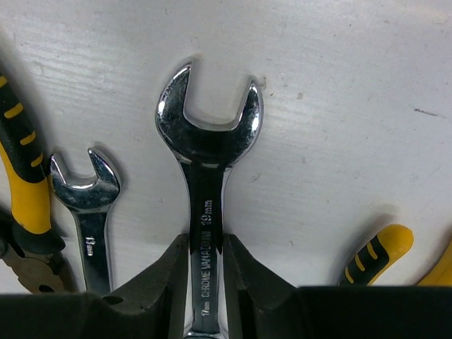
Q1. If the smaller wrench at [87, 191] were pushed sideways toward the image's nearest edge, would it go right or left? Return JSON.
A1. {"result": "left"}

Q2. If a robot misplaced the smaller wrench at [87, 191] onto the large silver wrench at [206, 135]'s location, which direction in the image fixes it, right or left? Return JSON.
A2. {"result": "left"}

Q3. If you slide a sheet of paper up over the printed photo from its bottom edge, which of the smaller wrench at [87, 191] or the large silver wrench at [206, 135] gets hidden first? Return JSON.
A3. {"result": "the smaller wrench"}

